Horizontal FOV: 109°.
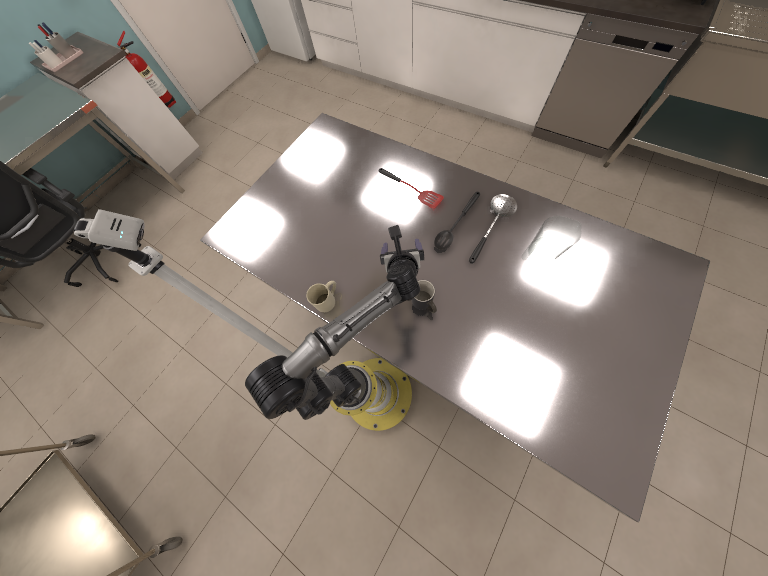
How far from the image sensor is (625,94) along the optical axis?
1.85m

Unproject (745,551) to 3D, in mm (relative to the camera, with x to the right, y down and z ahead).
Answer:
(1744, 1271, 1322)

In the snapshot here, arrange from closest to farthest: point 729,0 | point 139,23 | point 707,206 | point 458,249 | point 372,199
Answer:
point 458,249 < point 372,199 < point 729,0 < point 707,206 < point 139,23

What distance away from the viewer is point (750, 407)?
5.042 ft

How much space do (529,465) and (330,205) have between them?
1.74 m

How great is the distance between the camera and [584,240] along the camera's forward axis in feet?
3.38

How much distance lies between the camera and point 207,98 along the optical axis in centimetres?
298.1

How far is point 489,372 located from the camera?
2.911 ft

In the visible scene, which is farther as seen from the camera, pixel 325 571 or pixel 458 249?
pixel 325 571

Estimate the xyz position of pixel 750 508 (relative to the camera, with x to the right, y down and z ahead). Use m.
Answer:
(1.844, 1.109, 1.378)

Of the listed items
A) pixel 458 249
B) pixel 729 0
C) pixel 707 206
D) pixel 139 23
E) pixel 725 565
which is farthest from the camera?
pixel 139 23

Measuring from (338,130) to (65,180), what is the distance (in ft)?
8.90

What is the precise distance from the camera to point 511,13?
1.83 meters

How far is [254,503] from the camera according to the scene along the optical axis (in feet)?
5.17

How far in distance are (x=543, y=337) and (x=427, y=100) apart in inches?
107.17

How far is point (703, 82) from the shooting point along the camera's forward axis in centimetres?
157.4

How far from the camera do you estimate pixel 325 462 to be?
5.316ft

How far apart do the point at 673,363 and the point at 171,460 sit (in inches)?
99.02

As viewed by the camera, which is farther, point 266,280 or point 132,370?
point 132,370

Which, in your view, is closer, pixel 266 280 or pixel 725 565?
pixel 266 280

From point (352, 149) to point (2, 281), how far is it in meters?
3.31

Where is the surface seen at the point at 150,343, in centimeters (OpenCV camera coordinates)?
(-171.0, 40.6, 200.6)

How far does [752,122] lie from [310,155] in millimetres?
3071
